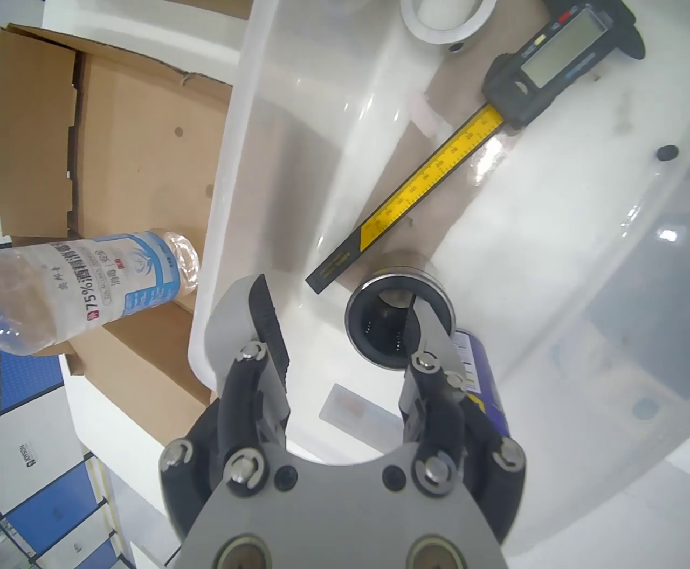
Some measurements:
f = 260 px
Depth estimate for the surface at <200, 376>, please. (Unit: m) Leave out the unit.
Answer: 0.147
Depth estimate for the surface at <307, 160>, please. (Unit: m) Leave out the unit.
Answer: 0.144
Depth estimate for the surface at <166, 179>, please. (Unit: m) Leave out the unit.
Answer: 0.233
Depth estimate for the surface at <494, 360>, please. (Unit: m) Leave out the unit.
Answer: 0.182
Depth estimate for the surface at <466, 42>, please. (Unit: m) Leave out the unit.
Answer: 0.127
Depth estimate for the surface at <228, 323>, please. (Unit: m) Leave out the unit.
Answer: 0.106
